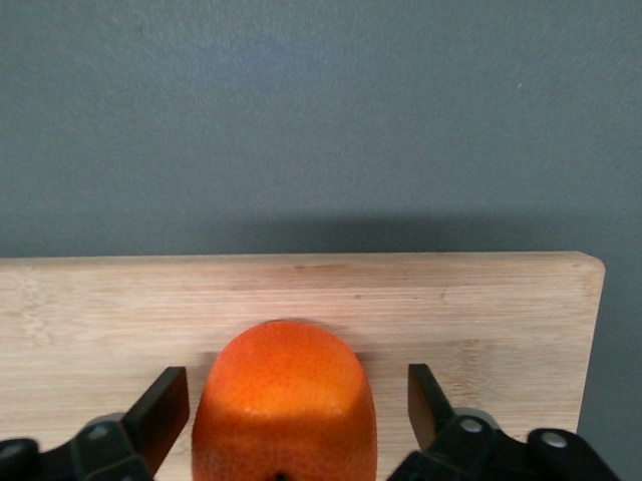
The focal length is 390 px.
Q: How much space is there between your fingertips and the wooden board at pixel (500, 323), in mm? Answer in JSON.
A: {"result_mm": 91}
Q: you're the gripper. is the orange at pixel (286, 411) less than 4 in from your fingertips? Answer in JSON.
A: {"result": true}
